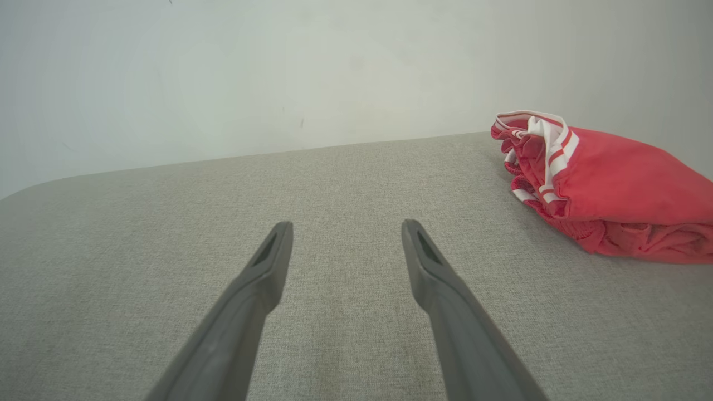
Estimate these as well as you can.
Operator: Depth to point [608, 223], please.
(A) 0.197 meters
(B) 0.092 meters
Robot: (A)
Operator: Say whether point [487, 106] is located less than 1.2 meters from the camera that shot this.
(A) Yes
(B) No
Robot: (A)
Operator: Which of these two is further from the camera: point [193, 132], point [220, 272]?
(A) point [220, 272]
(B) point [193, 132]
Robot: (B)
Operator: I'm checking: point [190, 19] further than 0.3 meters from the camera?
(A) No
(B) Yes
Robot: (B)
Operator: Depth to point [609, 150], please.
(A) 0.114 meters
(B) 0.208 meters
(C) 0.700 meters
(D) 0.382 meters
Robot: (B)
